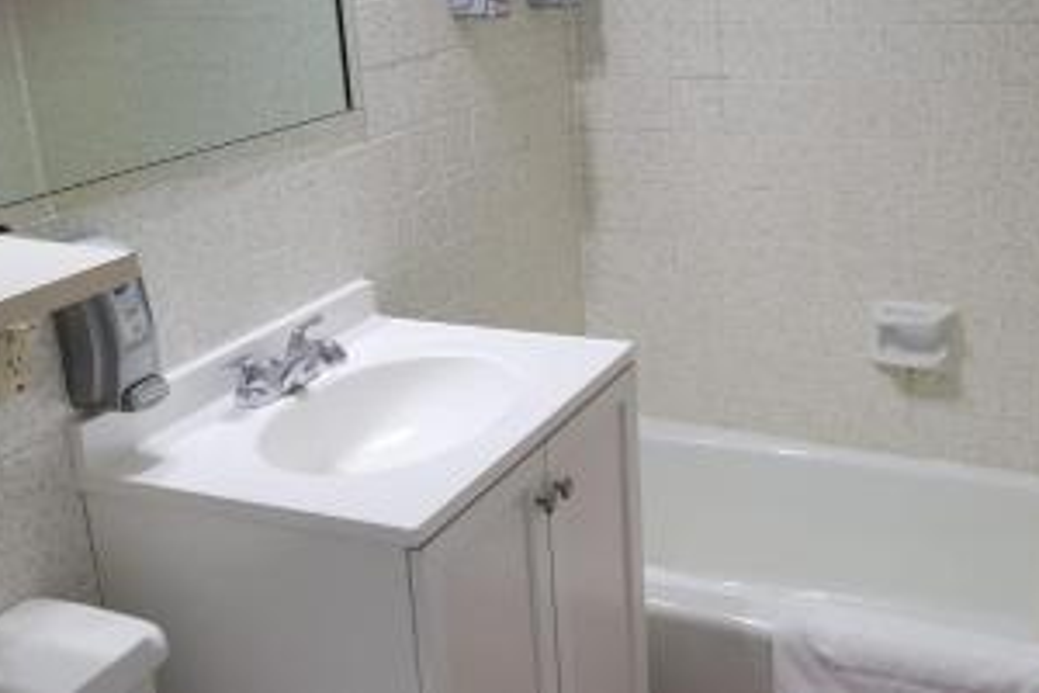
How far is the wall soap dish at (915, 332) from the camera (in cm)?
262.5
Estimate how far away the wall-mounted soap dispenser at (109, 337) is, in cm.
150.7
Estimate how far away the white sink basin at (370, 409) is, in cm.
185.2
